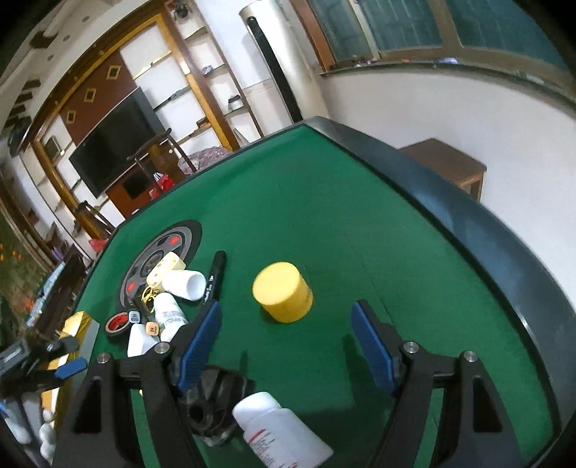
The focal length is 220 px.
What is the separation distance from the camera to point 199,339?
82mm

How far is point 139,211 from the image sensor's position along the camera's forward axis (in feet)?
2.322

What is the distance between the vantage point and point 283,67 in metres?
1.373

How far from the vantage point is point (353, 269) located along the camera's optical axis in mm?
187

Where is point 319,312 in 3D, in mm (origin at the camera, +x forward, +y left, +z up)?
(170, -26, -56)

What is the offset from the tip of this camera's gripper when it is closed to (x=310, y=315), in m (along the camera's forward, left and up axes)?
(0.042, -0.018, -0.023)

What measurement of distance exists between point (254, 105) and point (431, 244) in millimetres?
2260

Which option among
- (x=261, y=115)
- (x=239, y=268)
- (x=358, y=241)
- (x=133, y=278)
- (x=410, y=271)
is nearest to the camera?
(x=410, y=271)

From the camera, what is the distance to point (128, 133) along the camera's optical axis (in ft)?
5.272

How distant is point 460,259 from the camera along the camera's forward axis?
0.143 m

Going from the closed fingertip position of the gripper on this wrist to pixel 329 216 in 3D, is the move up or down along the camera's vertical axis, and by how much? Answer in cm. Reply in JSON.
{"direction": "up", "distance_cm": 6.7}

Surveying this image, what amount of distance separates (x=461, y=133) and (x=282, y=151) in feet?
2.642

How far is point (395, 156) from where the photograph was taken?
280mm

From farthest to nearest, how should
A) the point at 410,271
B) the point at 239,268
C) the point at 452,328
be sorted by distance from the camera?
the point at 239,268
the point at 410,271
the point at 452,328

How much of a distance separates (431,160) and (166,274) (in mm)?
957

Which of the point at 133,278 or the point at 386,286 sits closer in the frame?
the point at 386,286

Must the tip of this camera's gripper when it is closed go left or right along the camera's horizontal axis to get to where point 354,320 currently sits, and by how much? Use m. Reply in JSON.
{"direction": "right", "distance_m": 0.035}

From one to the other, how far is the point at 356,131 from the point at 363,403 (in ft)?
1.516

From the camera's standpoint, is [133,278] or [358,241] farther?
[133,278]

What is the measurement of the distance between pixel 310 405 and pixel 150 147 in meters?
1.746

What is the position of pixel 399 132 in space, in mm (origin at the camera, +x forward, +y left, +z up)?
(1092, -678, 665)

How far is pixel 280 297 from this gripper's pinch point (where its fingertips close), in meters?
0.027

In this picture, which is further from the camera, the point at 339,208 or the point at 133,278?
the point at 133,278

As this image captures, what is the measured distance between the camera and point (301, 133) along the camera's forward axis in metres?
0.544

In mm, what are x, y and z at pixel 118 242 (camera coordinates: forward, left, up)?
(574, 552, 0)

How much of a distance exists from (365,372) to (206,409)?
11.1 centimetres

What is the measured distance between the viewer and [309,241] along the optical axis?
0.235 m
